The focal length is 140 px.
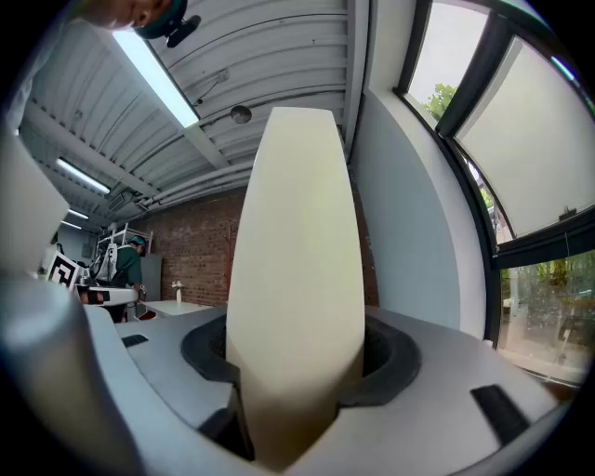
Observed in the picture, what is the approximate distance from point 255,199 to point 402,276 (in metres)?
1.335

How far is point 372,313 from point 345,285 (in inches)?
1.08

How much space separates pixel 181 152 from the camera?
1.604 meters

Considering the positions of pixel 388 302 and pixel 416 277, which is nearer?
pixel 416 277

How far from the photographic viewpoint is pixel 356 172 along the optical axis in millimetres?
1762

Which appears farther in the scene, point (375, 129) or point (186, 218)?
point (186, 218)

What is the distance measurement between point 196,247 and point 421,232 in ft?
8.995

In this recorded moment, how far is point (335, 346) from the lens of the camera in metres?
0.057

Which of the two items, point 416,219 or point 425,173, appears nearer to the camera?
point 425,173

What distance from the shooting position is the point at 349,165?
1933 mm

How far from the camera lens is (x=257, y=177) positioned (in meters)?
0.094

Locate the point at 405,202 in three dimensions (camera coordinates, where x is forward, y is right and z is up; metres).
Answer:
(0.870, 0.776, 0.240)

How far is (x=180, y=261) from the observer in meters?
1.947

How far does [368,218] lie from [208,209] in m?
2.440

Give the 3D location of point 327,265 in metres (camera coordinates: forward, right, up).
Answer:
(0.073, 0.015, -0.016)

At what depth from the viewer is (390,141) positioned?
87.6 centimetres

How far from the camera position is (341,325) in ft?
0.202
